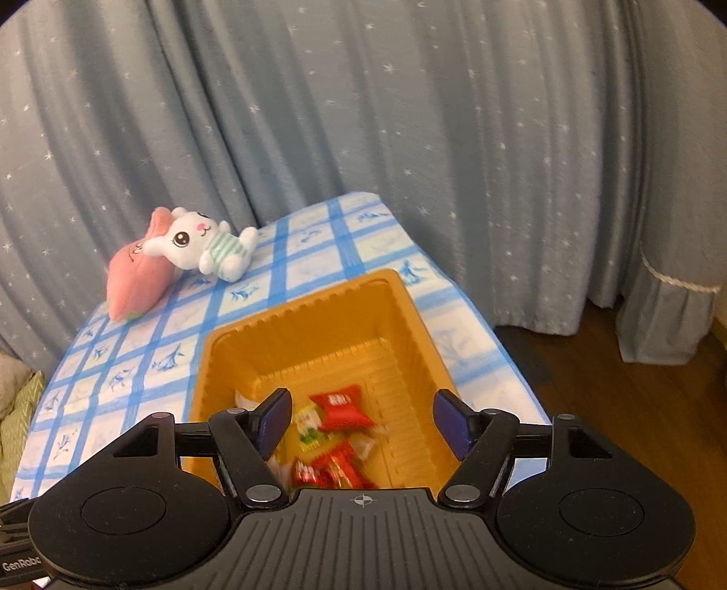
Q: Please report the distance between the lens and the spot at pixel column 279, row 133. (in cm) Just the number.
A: 62.7
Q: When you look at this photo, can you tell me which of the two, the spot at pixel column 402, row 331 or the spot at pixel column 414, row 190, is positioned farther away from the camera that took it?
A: spot at pixel column 414, row 190
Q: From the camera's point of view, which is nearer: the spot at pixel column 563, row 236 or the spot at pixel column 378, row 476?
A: spot at pixel column 378, row 476
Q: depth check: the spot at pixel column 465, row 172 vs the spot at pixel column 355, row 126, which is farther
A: spot at pixel column 465, row 172
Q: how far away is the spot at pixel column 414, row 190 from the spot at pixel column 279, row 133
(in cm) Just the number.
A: 35.1
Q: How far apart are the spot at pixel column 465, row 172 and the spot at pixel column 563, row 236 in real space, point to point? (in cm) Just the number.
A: 38.8
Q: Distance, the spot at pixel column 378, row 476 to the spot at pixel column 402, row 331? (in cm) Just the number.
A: 12.4
